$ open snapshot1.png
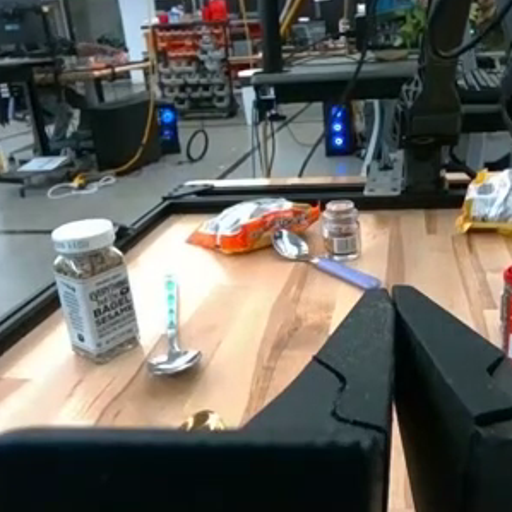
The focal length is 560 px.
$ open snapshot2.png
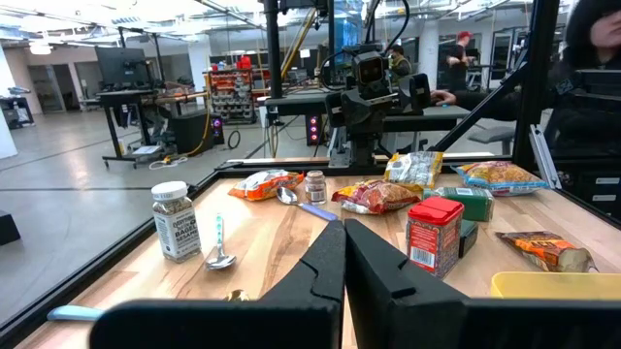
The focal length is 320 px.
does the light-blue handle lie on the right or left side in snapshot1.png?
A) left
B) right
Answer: B
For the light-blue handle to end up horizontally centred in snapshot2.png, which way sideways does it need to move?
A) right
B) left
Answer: A
